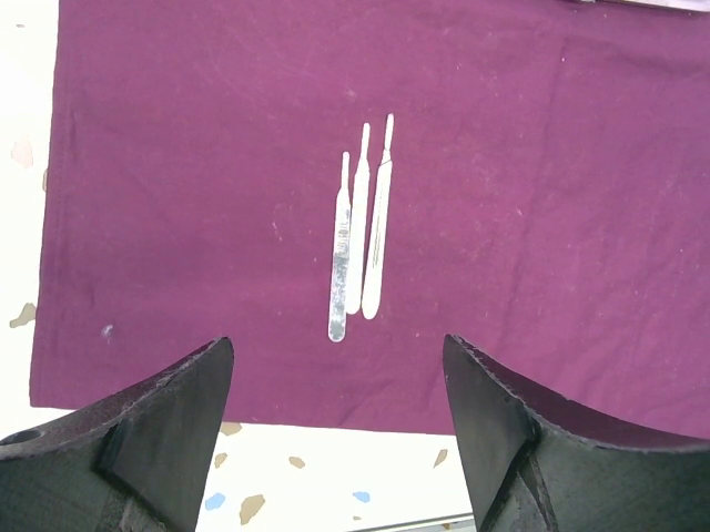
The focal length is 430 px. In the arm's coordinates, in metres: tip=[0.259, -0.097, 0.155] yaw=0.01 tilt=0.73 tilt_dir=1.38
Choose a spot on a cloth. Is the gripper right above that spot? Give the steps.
Cloth: at (548, 224)
Spot straight below the gripper: (308, 278)
Error right in the picture ≈ 0.173 m
Error up in the picture ≈ 0.036 m
Picture right, in the arm's axes = (cos(yaw), sin(yaw)) = (cos(0.01), sin(0.01)) = (1.000, 0.010)
Picture up, in the arm's axes = (-sin(yaw), cos(yaw)) = (-0.010, 1.000)
Move = error right × picture right + error up × picture up = 0.173 × (1.000, 0.010) + 0.036 × (-0.010, 1.000) = (0.173, 0.038) m
Target = tip + move = (0.259, -0.097) + (0.173, 0.038) = (0.432, -0.059) m
Length of the move = √(0.173² + 0.038²) = 0.177 m
Lined up (within 0.02 m)? 0.177 ≥ 0.02, so no
